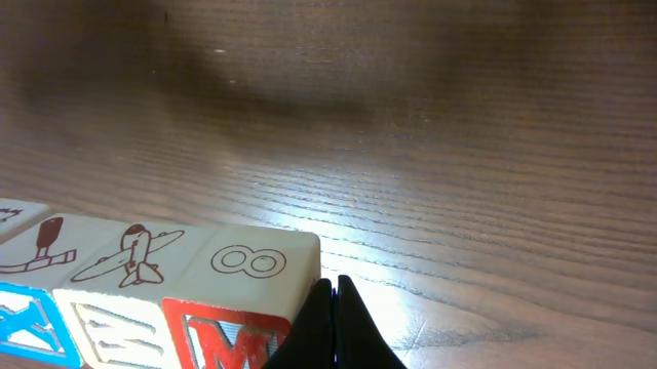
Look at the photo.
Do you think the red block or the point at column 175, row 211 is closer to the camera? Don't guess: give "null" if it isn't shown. red block
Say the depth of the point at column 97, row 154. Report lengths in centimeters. 20.6
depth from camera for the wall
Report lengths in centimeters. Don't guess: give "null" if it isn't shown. null
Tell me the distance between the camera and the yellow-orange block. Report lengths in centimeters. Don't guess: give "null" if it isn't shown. 8.8
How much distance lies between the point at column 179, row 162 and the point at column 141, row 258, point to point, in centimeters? 11.4
